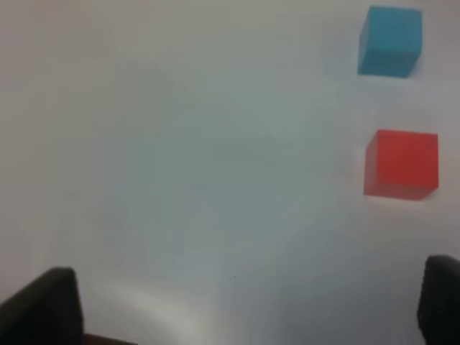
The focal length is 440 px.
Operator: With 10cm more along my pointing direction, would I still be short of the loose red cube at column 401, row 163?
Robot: yes
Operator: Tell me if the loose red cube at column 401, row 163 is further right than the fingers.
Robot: yes
